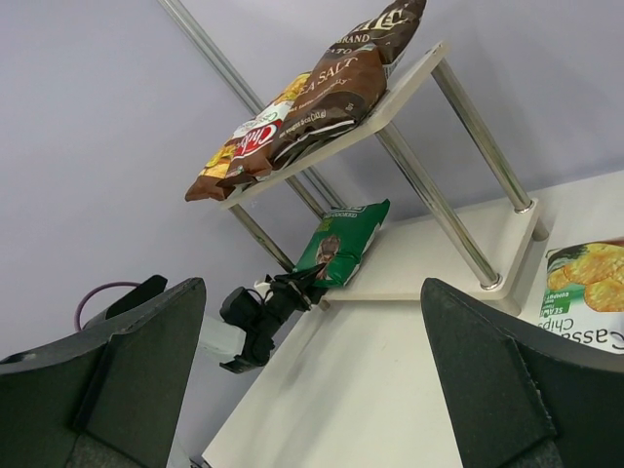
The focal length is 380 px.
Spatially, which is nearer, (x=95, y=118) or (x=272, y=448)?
(x=272, y=448)

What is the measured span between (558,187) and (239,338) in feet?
2.08

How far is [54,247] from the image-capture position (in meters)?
0.73

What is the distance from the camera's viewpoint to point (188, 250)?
2.841 ft

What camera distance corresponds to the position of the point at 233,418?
818 millimetres

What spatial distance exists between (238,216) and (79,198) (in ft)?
1.04

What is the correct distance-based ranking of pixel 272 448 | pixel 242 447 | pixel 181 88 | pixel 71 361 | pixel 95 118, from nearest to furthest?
pixel 71 361 → pixel 272 448 → pixel 242 447 → pixel 95 118 → pixel 181 88

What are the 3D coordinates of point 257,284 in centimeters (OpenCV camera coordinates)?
(-13.2, 10.5, 87.5)

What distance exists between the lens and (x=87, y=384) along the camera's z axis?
0.247 ft

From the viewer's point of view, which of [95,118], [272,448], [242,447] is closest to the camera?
[272,448]

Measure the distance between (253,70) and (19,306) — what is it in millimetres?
704

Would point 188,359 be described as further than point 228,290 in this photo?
No

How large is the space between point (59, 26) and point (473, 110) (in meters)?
0.83

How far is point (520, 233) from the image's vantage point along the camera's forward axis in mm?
558

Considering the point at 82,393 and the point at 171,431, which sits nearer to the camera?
the point at 82,393

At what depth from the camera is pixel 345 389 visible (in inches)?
25.69

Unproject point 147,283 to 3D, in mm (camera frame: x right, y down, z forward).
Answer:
(-258, 69, 584)

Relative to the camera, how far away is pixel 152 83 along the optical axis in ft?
2.86

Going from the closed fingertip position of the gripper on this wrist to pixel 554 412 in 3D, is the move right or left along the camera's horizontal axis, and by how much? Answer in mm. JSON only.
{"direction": "right", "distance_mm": 44}

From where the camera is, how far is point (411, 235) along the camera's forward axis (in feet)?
2.53

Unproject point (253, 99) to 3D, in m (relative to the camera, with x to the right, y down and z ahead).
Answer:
(-0.160, -0.358, 0.986)

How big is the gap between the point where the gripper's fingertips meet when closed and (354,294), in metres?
0.61

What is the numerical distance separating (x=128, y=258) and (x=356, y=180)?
22.89 inches

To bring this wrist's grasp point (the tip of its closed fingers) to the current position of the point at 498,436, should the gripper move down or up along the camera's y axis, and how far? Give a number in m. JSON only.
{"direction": "down", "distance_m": 0.026}

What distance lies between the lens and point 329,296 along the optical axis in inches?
32.32

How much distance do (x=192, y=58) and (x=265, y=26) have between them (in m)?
0.23

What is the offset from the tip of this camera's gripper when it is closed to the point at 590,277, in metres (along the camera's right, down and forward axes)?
(0.287, 0.021, 0.244)
